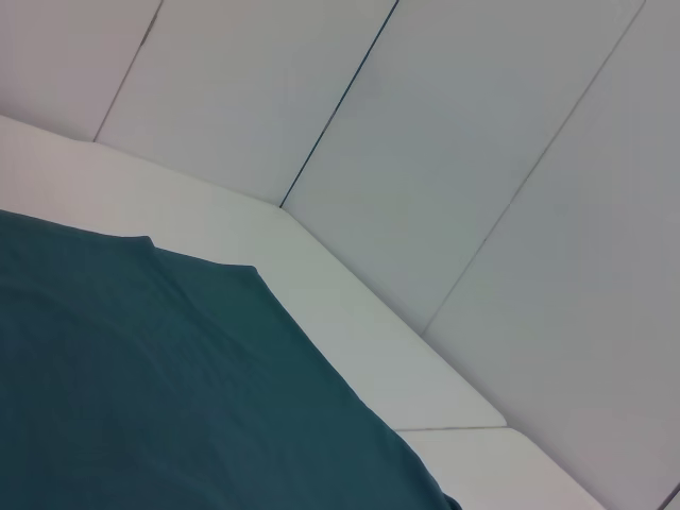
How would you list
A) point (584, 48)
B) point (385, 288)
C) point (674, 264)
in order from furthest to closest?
point (385, 288)
point (584, 48)
point (674, 264)

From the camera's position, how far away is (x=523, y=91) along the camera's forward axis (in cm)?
98.4

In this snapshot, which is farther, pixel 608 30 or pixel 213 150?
pixel 213 150

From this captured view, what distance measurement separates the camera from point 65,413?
40.9 cm

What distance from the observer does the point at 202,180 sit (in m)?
1.10

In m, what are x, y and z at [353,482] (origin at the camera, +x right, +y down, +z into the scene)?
(0.016, 0.179, 0.521)

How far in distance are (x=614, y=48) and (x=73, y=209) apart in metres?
0.74

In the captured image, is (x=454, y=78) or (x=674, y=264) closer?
(x=674, y=264)

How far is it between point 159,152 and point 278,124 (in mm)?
224

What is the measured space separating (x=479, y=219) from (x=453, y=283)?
106mm

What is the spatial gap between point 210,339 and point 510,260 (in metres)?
0.52

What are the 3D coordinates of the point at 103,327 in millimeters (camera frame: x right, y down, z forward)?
(-183, 55, 521)

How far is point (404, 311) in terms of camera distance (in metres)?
1.05

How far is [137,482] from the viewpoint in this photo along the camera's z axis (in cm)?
39.1

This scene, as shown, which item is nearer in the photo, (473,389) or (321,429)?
(321,429)

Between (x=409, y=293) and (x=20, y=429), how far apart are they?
73.9 centimetres

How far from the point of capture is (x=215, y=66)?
39.47 inches

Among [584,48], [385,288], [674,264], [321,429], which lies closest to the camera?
[321,429]

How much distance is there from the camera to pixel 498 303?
95.1cm

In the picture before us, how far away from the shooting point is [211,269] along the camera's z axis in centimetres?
75.3

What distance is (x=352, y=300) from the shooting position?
978 millimetres

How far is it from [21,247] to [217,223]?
39.1 centimetres

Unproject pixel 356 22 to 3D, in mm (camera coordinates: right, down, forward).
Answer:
(41, -411, 1129)
